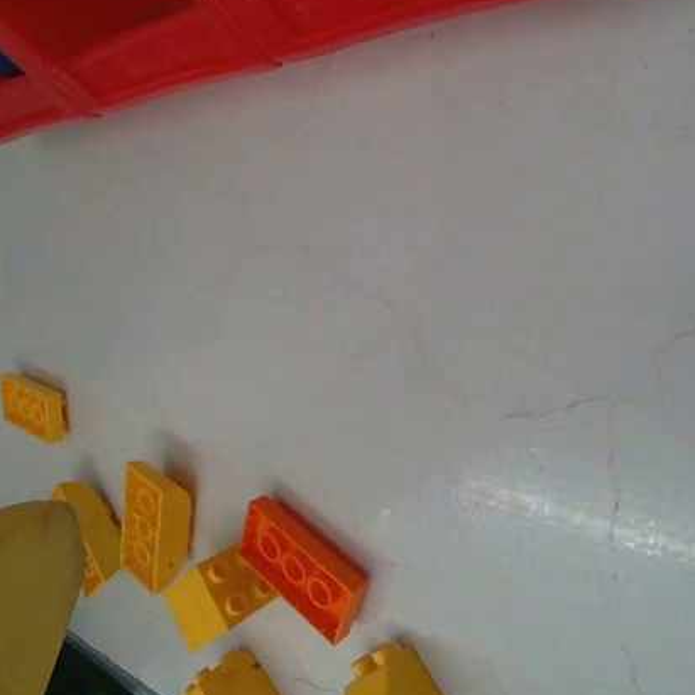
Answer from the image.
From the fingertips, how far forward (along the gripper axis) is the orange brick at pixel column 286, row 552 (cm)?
About 14.1 cm

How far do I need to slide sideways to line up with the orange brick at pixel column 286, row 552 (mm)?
Left: 53 mm

